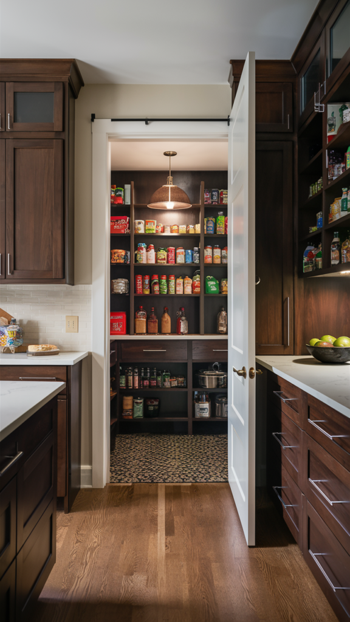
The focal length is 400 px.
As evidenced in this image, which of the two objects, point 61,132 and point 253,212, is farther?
point 61,132

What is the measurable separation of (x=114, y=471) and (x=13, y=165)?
224cm

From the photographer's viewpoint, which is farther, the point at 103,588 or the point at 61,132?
the point at 61,132

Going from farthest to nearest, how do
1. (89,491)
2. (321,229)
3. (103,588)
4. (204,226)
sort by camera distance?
(204,226), (89,491), (321,229), (103,588)

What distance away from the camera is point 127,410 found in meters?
3.94

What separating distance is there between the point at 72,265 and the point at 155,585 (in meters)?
1.84

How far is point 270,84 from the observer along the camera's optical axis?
257cm

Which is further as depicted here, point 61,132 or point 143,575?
point 61,132

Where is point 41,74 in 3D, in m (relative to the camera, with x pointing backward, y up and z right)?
(-2.48, 1.47, -0.83)

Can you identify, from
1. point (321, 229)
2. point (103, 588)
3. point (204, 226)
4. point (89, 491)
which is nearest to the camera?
point (103, 588)

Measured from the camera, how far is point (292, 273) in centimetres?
258

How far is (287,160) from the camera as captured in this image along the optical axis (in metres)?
2.58

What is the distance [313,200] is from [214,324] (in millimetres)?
2083

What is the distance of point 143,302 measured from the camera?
426 centimetres

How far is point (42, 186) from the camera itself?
8.14ft

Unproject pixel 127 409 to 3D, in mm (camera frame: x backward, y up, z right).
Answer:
(-3939, -968, -471)

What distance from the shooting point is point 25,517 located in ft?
4.30

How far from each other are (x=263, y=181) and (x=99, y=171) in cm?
109

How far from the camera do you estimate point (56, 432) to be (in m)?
1.68

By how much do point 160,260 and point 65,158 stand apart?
172cm

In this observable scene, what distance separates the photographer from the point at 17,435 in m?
1.24

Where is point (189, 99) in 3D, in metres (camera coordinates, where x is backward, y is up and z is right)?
(-2.71, 1.44, 0.10)

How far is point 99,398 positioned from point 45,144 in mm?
1663
